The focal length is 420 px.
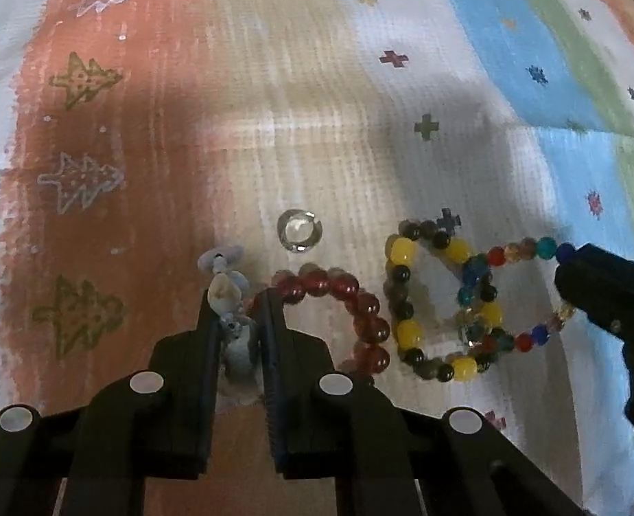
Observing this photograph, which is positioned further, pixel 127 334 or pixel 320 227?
pixel 320 227

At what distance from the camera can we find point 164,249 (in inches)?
7.27

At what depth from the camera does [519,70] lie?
11.44 inches

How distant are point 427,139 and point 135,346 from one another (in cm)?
19.3

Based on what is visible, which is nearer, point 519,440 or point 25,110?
point 25,110

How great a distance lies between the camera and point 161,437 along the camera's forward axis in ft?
0.211

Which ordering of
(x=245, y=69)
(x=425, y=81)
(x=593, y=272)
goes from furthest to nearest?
1. (x=425, y=81)
2. (x=245, y=69)
3. (x=593, y=272)

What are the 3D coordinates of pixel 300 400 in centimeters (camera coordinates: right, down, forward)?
(-0.2, 2.7, 7.6)

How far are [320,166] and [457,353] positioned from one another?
122 mm

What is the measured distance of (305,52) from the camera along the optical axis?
24.0 cm

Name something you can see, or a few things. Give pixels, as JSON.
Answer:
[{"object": "small clear ring", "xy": [299, 229]}, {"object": "pale grey ornament", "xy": [226, 291]}, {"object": "multicolour bead bracelet", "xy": [517, 257]}]

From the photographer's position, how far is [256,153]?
21.1cm

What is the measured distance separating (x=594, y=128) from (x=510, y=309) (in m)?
0.198

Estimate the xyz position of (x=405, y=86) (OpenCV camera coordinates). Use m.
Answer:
(0.059, -0.105, 0.248)

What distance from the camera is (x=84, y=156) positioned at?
7.28 inches

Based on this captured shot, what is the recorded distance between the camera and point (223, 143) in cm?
20.8

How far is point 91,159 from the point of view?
0.610 feet

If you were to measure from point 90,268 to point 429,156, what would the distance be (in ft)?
0.632
